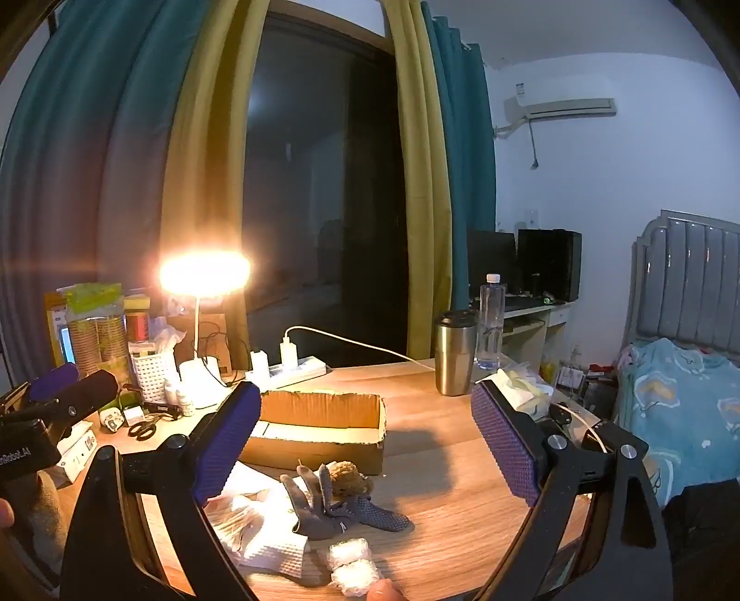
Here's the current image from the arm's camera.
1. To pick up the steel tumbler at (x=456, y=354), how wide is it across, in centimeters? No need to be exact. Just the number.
8
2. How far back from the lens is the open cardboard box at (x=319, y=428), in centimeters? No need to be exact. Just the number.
45
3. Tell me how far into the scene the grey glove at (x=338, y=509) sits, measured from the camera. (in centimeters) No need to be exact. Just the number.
25
